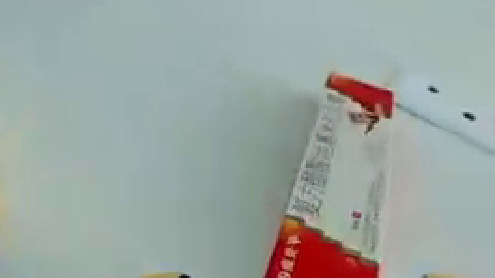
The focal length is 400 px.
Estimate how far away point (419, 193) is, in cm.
19.9
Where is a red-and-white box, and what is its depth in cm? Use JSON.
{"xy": [325, 258], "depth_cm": 13.1}
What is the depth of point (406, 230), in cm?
17.8
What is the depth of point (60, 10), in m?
0.246
